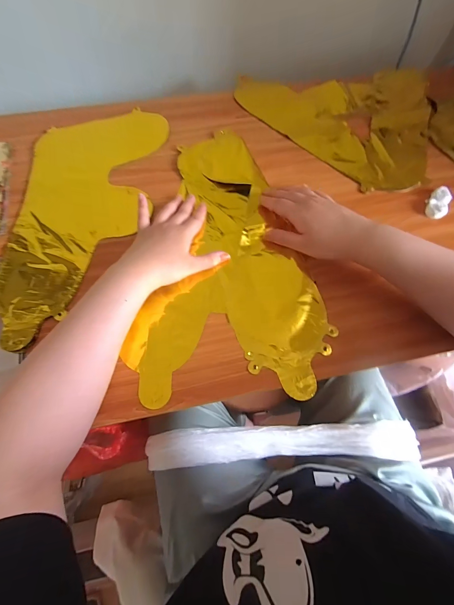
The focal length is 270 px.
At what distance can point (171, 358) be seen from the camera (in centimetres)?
34.0

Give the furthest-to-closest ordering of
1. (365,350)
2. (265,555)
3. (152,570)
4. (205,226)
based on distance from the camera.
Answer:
(152,570)
(205,226)
(365,350)
(265,555)

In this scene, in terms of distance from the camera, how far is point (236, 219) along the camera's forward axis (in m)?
0.413

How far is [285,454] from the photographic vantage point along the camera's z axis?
0.494 m

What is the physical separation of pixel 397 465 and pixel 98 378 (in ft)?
1.614

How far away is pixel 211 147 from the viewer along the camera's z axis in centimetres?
45.7

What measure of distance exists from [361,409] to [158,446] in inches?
15.48

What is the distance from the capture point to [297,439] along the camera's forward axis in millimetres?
498

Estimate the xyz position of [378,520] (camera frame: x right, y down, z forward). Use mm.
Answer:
(164, 235, 291)

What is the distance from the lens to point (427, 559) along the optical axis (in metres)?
0.254

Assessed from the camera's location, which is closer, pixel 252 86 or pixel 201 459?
pixel 201 459

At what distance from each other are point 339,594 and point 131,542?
0.375 metres

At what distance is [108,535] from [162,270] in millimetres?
522

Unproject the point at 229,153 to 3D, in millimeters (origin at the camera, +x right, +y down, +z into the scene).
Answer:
(4, -249, 450)

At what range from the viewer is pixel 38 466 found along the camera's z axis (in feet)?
0.789

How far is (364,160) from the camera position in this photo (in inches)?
17.92

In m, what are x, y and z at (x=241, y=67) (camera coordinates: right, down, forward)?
(0.036, -0.575, 0.661)

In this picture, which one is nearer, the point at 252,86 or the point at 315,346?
the point at 315,346

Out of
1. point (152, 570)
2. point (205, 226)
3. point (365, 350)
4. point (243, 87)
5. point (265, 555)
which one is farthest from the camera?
point (243, 87)

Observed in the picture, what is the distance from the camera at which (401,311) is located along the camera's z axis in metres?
0.347

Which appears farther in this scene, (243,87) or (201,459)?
(243,87)

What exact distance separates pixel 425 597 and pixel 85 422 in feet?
1.175

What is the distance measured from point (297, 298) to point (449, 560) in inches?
11.17
